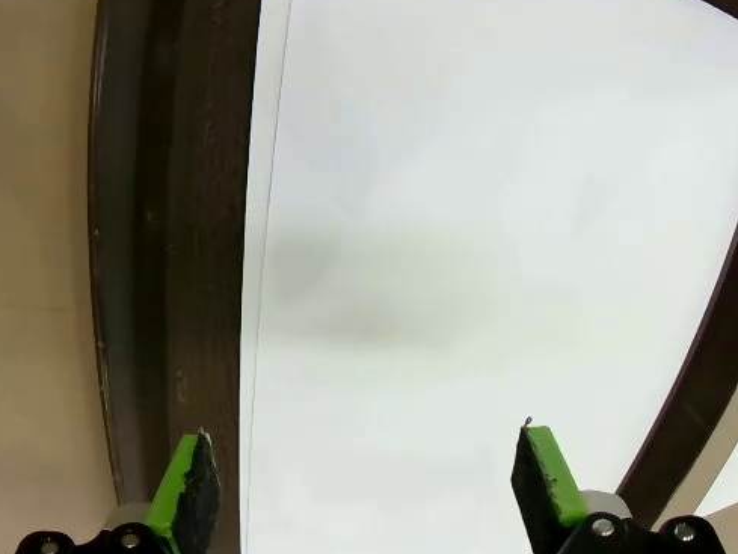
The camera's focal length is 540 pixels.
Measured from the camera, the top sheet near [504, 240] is 19.6 cm away.
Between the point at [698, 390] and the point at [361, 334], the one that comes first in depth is the point at [361, 334].
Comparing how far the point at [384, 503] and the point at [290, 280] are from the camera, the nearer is the point at [290, 280].
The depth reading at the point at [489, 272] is 20.1 cm.
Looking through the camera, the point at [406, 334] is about 20.3 cm away.
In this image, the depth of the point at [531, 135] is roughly 18.0 cm.
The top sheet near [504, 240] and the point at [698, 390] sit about 15.8 cm from each other.
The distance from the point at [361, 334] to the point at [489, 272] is 5.3 cm.
